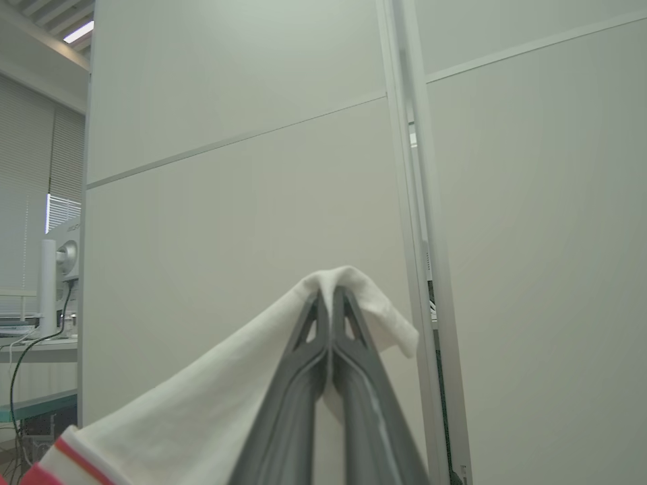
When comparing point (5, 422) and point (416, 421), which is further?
point (5, 422)

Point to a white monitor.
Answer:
(68, 256)

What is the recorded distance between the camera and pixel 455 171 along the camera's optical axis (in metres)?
0.635

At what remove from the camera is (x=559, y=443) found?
0.491 metres

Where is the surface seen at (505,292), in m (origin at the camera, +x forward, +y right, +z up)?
(0.571, 0.320, -0.087)

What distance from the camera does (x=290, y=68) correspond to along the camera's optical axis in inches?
29.57

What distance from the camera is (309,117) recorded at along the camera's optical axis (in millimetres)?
724

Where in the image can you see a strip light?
[79,31]

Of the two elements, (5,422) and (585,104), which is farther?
(5,422)

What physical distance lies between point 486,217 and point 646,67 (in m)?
0.344

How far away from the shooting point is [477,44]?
2.085 feet

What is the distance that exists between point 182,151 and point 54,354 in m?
0.895

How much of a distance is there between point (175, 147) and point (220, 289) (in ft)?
1.244

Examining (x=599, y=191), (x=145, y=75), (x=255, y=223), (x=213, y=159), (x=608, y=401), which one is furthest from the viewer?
(x=145, y=75)

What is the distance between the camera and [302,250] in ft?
2.240

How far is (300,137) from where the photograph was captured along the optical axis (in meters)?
0.731

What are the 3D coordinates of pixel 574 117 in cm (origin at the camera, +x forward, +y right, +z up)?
(56.6, 42.9, 21.4)

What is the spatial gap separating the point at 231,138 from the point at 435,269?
552 mm

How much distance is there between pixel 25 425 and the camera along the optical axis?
1317 millimetres
